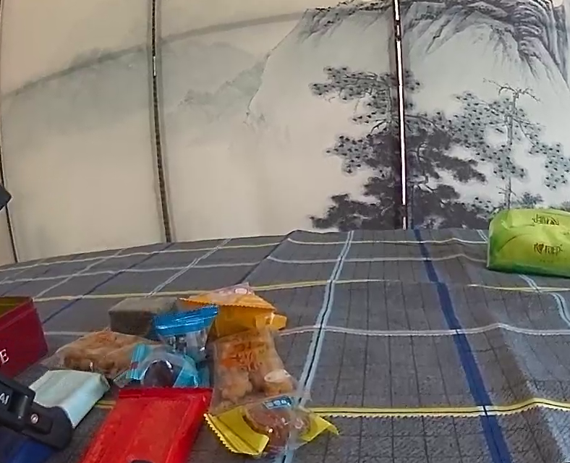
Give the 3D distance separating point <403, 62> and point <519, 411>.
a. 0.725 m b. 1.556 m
a
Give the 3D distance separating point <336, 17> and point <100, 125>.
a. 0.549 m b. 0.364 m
a
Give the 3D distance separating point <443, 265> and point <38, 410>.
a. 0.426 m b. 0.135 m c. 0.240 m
a
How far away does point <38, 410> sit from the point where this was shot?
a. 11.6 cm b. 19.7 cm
b
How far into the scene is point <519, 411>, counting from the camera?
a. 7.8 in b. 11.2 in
a
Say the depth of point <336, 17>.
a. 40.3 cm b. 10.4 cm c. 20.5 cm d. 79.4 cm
d
